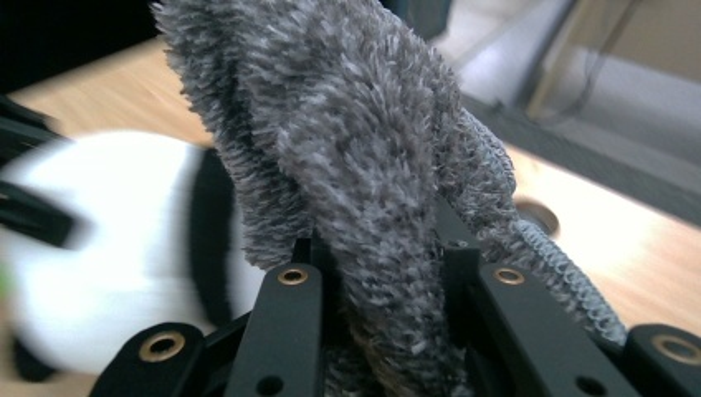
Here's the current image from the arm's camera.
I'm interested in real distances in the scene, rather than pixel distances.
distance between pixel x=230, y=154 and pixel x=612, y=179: 152.8 cm.
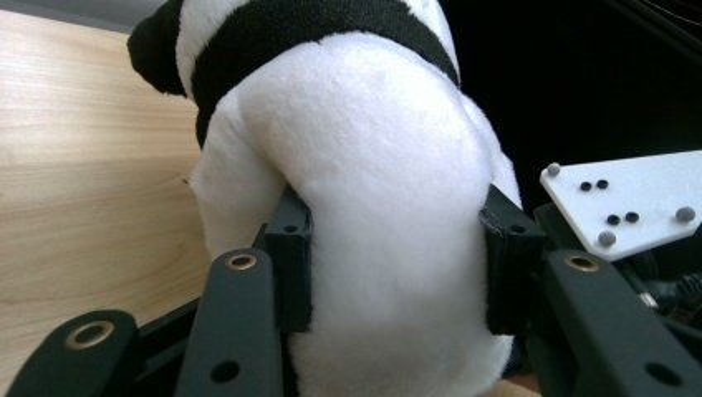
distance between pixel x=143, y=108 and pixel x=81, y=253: 14.6 cm.
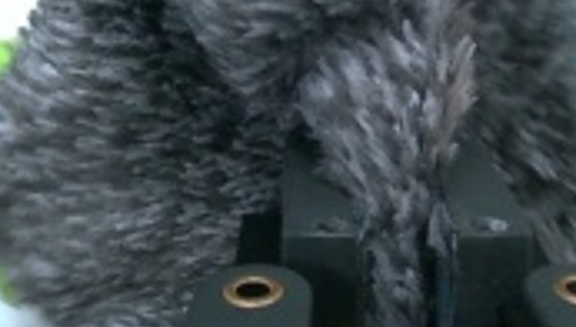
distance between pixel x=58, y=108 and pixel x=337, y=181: 4.5 cm.
